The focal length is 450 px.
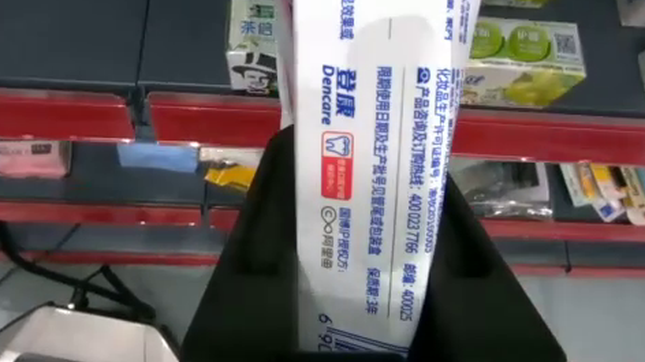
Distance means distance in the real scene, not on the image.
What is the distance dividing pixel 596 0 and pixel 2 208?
79.7 cm

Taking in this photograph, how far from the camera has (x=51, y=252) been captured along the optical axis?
1.037m

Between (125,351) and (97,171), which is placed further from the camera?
(125,351)

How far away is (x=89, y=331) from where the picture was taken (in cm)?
90.4

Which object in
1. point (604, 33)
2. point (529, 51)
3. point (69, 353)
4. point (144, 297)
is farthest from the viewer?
point (144, 297)

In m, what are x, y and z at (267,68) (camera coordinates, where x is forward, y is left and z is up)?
(0.262, 0.034, 0.067)

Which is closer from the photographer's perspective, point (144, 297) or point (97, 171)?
point (97, 171)

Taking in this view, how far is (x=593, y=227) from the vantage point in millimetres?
759

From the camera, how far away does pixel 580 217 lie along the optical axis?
0.750 metres

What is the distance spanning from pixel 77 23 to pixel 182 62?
79mm

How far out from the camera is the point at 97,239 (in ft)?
3.470

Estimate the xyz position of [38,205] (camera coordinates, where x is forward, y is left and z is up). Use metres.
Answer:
(0.664, 0.434, -0.038)

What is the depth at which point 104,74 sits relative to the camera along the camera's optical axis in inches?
11.23

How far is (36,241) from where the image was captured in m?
1.031

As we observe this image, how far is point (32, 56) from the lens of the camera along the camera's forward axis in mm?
284

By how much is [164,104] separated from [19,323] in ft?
2.885

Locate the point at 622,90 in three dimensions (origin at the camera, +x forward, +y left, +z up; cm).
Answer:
(33.1, -22.0, 6.7)

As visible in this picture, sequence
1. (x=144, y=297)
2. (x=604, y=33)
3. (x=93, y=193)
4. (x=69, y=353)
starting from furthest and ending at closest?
(x=144, y=297) → (x=69, y=353) → (x=93, y=193) → (x=604, y=33)

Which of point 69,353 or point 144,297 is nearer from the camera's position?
point 69,353

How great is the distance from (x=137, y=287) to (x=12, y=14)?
0.954 metres

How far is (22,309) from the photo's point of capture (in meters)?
1.090

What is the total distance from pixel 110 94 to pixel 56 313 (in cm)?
81.5

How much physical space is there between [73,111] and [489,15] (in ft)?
1.000
